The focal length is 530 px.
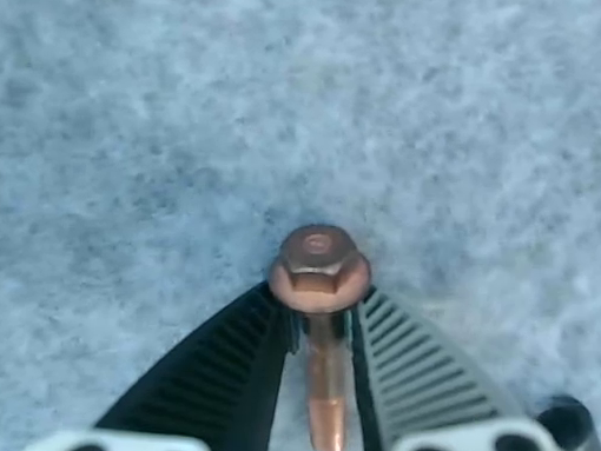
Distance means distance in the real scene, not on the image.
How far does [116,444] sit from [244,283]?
46 millimetres

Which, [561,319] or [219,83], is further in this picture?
[561,319]

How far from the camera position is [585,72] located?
0.088 meters

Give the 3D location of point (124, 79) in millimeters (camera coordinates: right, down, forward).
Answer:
(-30, -25, 93)

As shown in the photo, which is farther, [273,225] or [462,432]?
[273,225]

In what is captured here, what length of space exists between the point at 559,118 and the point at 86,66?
8.3 centimetres

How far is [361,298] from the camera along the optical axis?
0.111 m

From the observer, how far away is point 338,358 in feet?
0.396

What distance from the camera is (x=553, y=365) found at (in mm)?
131

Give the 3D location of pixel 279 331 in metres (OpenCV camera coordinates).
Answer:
(-0.004, 0.023, 0.115)

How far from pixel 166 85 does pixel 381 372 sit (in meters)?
0.063

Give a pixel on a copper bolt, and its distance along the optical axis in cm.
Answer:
(321, 264), 10.4 cm

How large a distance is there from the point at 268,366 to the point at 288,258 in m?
0.021

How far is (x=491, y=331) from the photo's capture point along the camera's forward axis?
12.5 centimetres

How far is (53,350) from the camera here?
0.134m

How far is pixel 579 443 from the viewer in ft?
0.435

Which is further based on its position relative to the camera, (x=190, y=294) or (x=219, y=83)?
(x=190, y=294)

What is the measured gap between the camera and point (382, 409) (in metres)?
0.086
